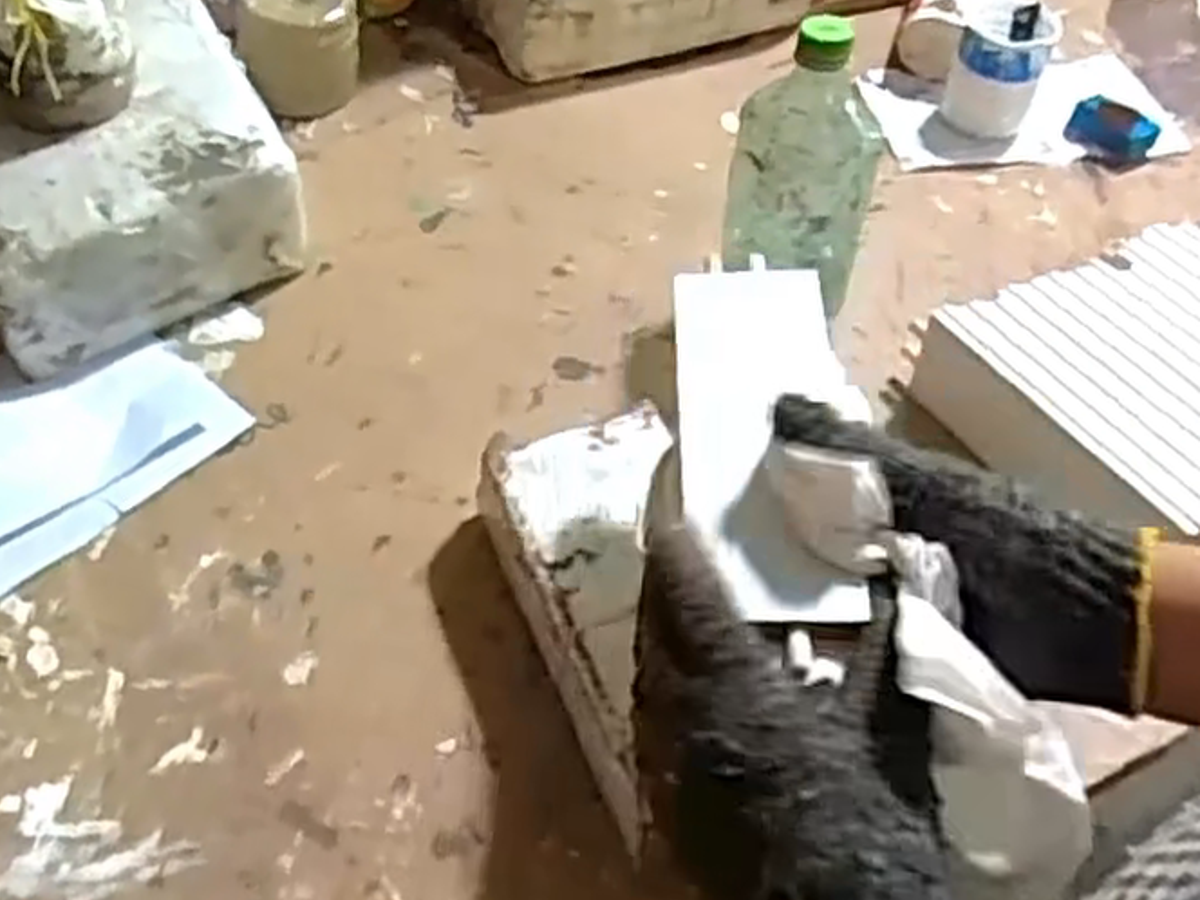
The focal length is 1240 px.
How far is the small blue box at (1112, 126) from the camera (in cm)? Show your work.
Edges: (1072, 111), (1151, 150)
Actual size: about 6.5 cm
Size in the image = sqrt((1151 - 1072)^2 + (150 - 111)^2) = 88 px
Depth = focal length * actual size / size in the image = 1240 * 6.5 / 88 = 91.6 cm
